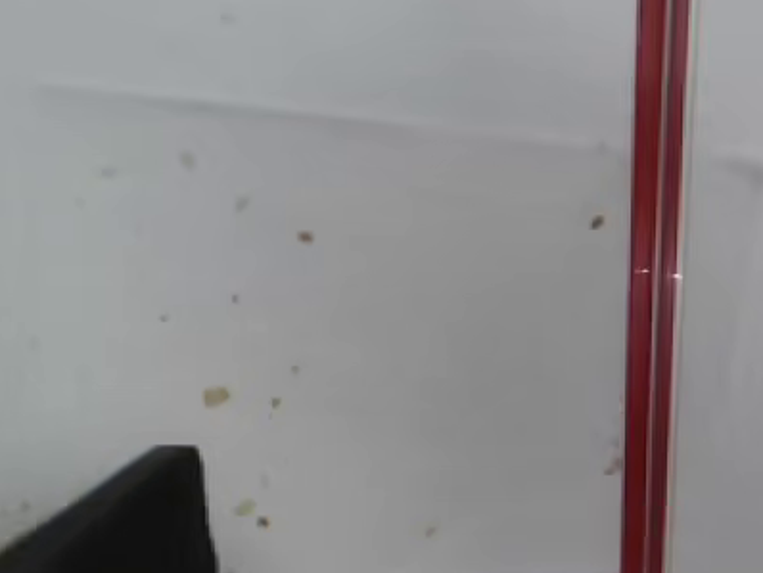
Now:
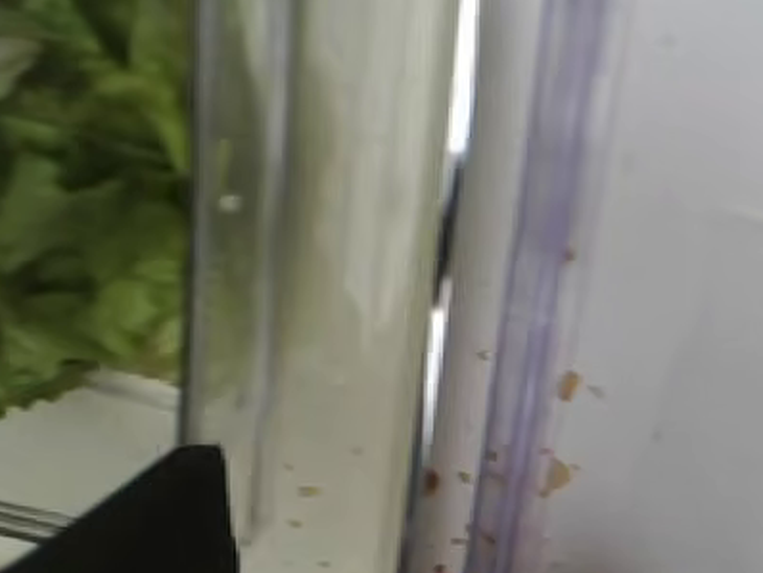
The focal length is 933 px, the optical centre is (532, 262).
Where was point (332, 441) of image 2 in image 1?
out of view
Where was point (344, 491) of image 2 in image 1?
out of view
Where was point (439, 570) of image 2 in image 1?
out of view
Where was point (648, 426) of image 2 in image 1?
[31, 333]
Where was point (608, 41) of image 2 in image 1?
out of view
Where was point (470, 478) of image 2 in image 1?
out of view
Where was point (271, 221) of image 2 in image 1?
out of view
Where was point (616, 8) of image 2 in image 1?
out of view
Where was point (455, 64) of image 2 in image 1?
out of view
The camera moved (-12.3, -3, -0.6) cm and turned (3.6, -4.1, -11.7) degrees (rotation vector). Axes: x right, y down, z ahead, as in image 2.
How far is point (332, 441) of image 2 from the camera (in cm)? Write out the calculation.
In image 1: out of view, so can't triangulate
Estimated depth ~ 22.2 cm
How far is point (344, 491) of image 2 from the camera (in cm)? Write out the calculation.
In image 1: out of view, so can't triangulate
Estimated depth ~ 22.5 cm
